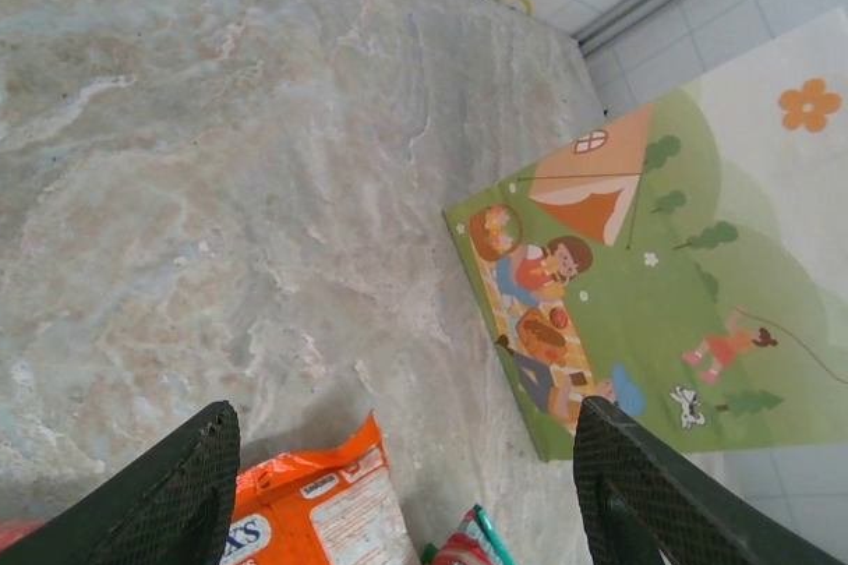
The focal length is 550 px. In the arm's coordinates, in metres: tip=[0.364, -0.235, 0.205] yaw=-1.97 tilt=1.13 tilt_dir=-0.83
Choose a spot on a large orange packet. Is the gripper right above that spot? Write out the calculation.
Large orange packet: at (313, 509)
Where the gripper would land: (98, 485)
Gap right in the image ≈ 0.092 m
Gap up in the image ≈ -0.008 m
Image right, in the arm's axes = (cos(yaw), sin(yaw)) = (cos(-1.97), sin(-1.97)) = (-0.389, -0.921)
Image up, in the arm's axes = (-sin(yaw), cos(yaw)) = (0.921, -0.389)
Move = gap right * image right + gap up * image up = 0.092 * (-0.389, -0.921) + (-0.008) * (0.921, -0.389) = (-0.043, -0.082) m
Target = tip + move = (0.364, -0.235) + (-0.043, -0.082) = (0.321, -0.317) m
Length of the move = sqrt((-0.043)^2 + (-0.082)^2) = 0.093 m
Lined up (within 0.02 m)? 0.093 >= 0.02, so no
